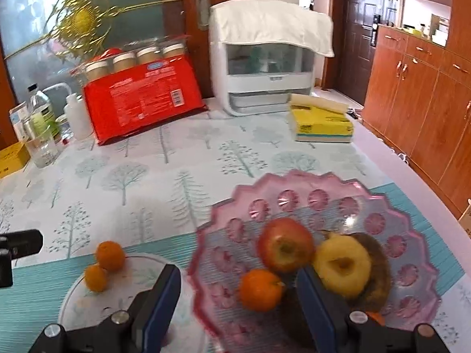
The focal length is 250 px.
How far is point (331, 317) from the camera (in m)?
0.075
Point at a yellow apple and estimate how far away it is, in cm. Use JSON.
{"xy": [343, 265], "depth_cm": 23.3}
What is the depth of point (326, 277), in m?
0.230
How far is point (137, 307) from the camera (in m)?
0.080
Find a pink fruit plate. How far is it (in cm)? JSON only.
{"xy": [318, 190], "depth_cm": 32.0}
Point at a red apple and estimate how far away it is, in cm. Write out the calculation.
Location: (286, 244)
Edge pixels: (259, 257), (309, 232)
Size in the image = sqrt((309 - 259)^2 + (257 - 232)^2) = 56 px
Actual size ≈ 6.1 cm
Depth = focal length * actual size / size in the image = 250 * 6.1 / 56 = 27.2 cm
